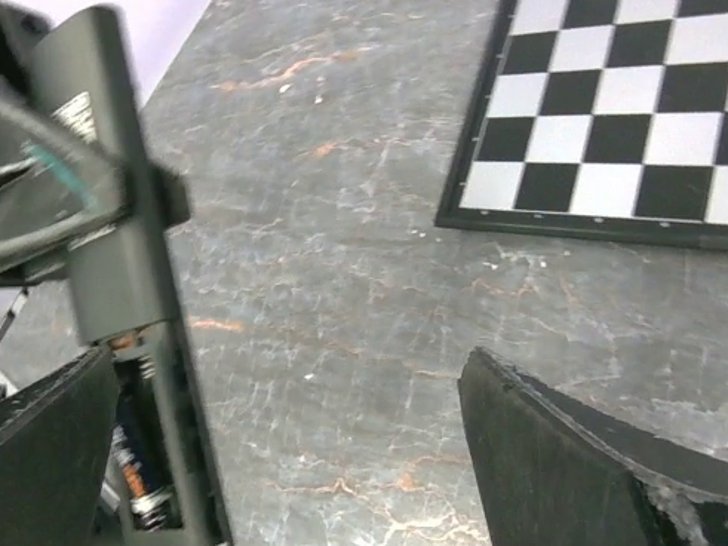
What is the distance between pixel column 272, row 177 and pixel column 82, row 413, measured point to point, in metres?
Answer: 0.462 m
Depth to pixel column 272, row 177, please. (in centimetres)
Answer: 56.6 cm
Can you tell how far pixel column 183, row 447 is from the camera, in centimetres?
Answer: 16.1 cm
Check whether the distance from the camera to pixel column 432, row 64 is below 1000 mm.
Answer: yes
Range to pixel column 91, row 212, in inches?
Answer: 6.3 in
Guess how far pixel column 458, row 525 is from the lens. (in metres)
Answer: 0.382 m
